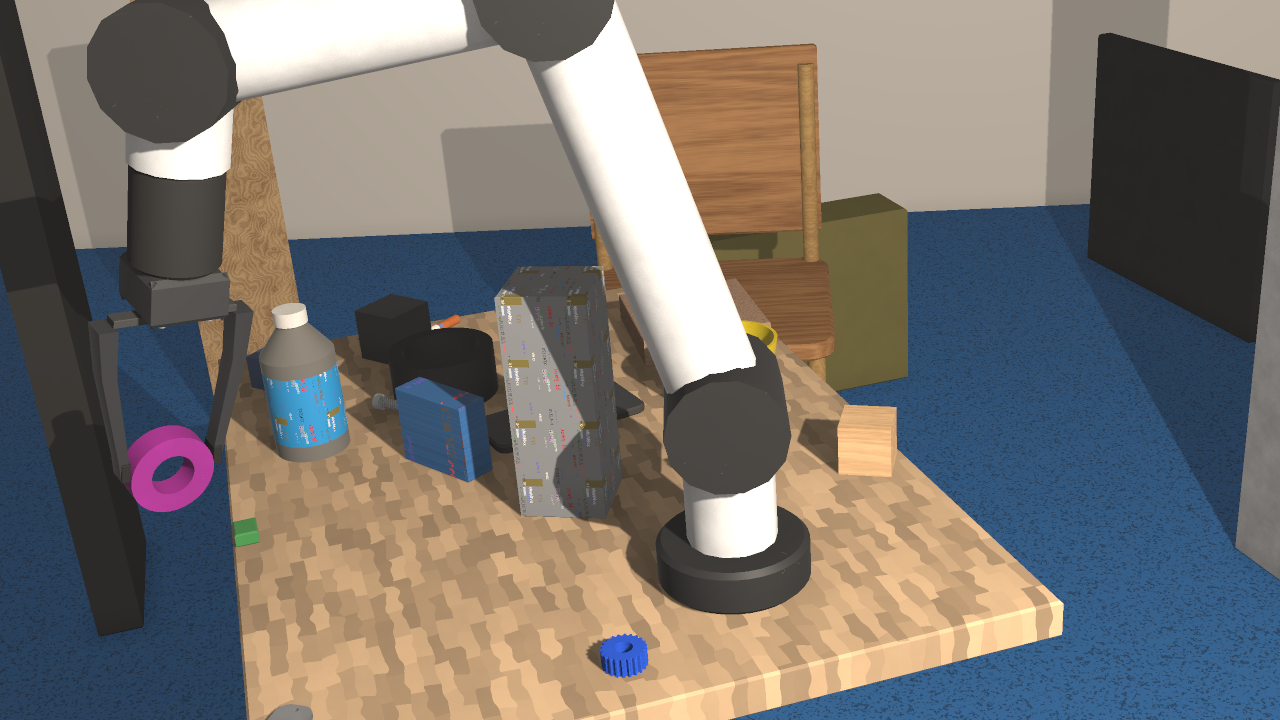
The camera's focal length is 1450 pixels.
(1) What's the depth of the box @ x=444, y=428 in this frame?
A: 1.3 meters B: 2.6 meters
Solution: A
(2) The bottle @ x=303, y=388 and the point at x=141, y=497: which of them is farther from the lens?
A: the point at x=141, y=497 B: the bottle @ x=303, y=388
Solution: B
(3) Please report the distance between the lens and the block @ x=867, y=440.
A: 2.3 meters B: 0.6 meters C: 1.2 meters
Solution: C
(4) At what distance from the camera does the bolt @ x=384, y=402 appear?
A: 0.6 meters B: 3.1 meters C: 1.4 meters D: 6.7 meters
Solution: C
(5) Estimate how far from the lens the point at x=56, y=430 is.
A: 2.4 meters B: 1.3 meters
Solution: A
